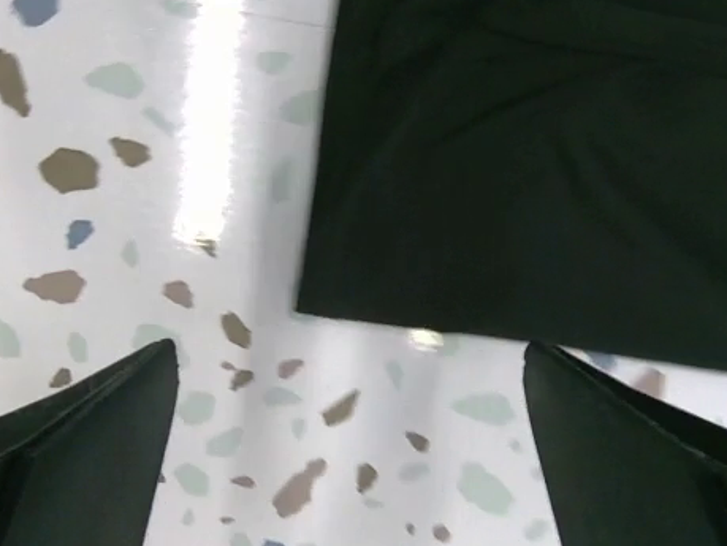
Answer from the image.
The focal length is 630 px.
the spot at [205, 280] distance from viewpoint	0.208 meters.
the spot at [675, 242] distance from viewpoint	0.202 meters.
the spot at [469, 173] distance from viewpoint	0.196 meters.
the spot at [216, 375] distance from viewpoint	0.220 meters.
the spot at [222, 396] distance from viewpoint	0.222 meters.
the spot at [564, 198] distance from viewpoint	0.198 meters.
